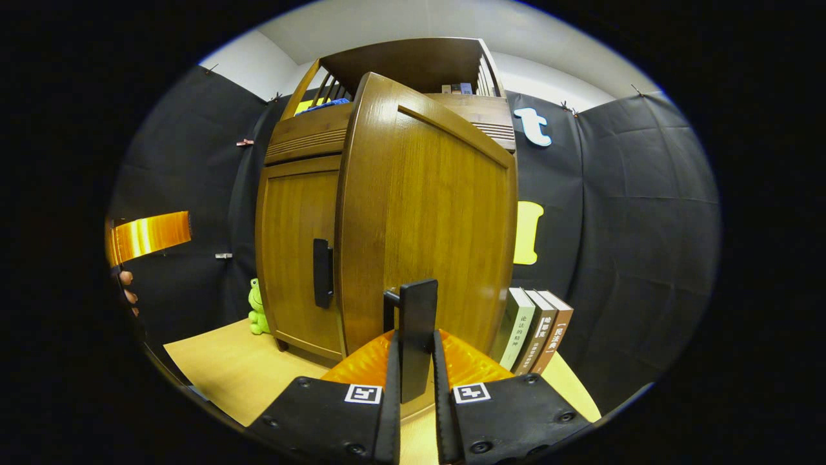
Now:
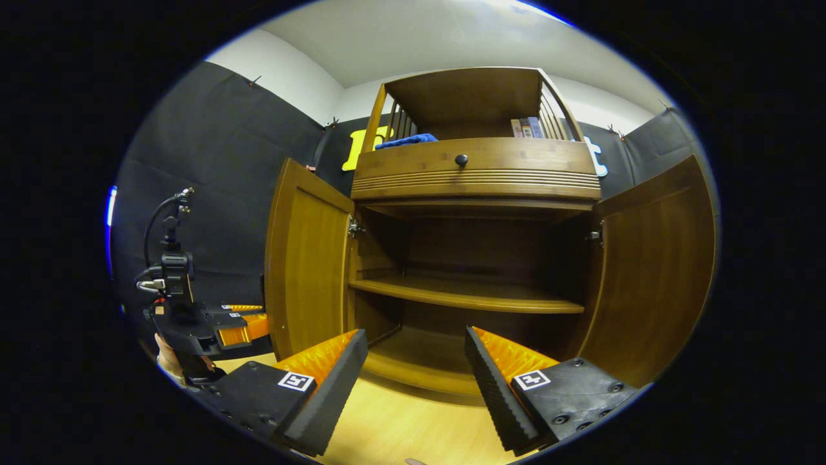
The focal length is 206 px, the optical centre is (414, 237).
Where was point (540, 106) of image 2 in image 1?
[478, 75]
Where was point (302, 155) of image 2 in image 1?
[242, 130]
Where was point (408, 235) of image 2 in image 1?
hidden
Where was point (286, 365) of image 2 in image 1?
on the gripper
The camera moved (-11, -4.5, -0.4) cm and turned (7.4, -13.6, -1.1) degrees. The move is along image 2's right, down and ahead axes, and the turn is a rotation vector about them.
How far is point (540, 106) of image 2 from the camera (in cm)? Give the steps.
Same point in image 1: (478, 75)
Lens distortion: too large to triangulate
Depth: about 55.3 cm
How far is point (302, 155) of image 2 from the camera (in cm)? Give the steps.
Same point in image 1: (242, 130)
Lens distortion: too large to triangulate
Depth: about 101.6 cm
